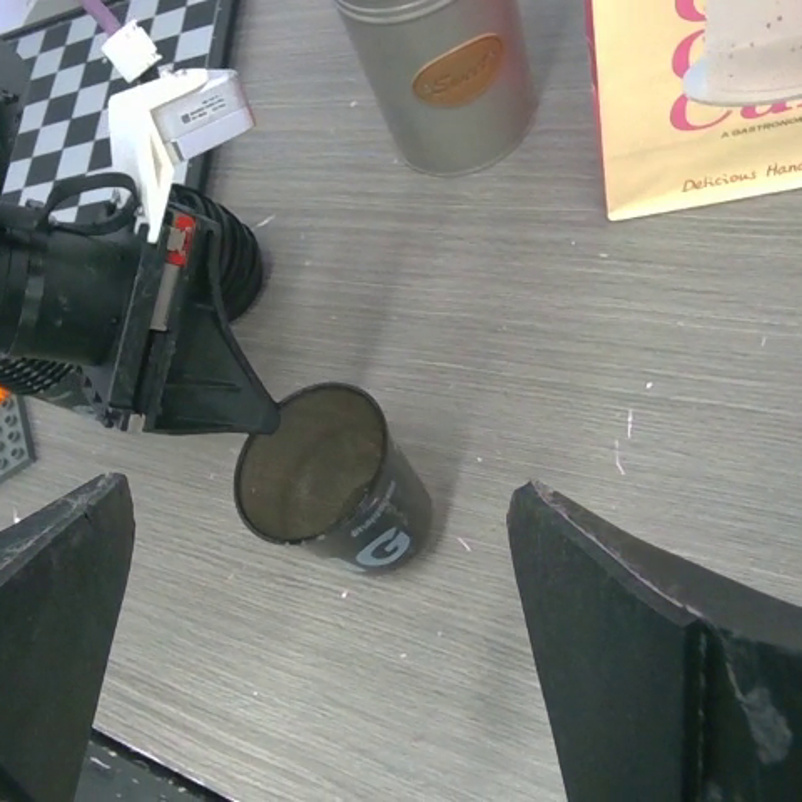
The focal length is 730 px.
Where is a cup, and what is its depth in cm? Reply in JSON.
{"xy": [329, 492], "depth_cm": 40.8}
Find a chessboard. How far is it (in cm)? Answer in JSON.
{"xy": [64, 137], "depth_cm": 66.4}
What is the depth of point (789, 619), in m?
0.078
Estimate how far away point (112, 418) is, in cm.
30.8
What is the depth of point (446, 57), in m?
0.416
